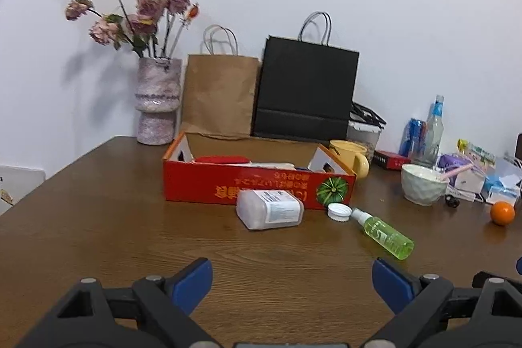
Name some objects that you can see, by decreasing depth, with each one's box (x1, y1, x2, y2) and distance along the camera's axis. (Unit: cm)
1. clear glass bottle: [414, 95, 444, 168]; 91.8 cm
2. blue can: [400, 118, 426, 158]; 91.3 cm
3. red cardboard box: [373, 151, 410, 170]; 87.5 cm
4. brown paper bag: [182, 44, 259, 137]; 77.8 cm
5. black paper bag: [253, 12, 359, 142]; 76.5 cm
6. yellow mug: [330, 140, 369, 179]; 70.2 cm
7. flower vase: [135, 57, 181, 145]; 70.2 cm
8. white bowl: [401, 164, 449, 206]; 61.3 cm
9. orange fruit: [490, 201, 515, 226]; 58.1 cm
10. red cardboard box: [163, 132, 355, 210]; 51.2 cm
11. white round lid: [327, 203, 352, 222]; 49.9 cm
12. clear glass bottle: [351, 208, 414, 260]; 40.9 cm

